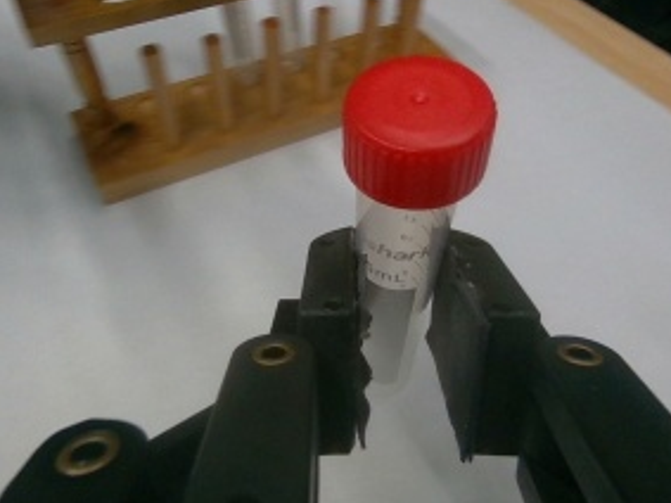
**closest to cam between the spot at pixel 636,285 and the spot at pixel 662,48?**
the spot at pixel 636,285

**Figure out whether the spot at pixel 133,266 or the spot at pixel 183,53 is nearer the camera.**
the spot at pixel 133,266

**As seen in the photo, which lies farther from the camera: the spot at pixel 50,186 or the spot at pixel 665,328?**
the spot at pixel 50,186

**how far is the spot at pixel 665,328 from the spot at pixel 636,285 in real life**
2.5 cm

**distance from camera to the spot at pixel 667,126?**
33.3 cm

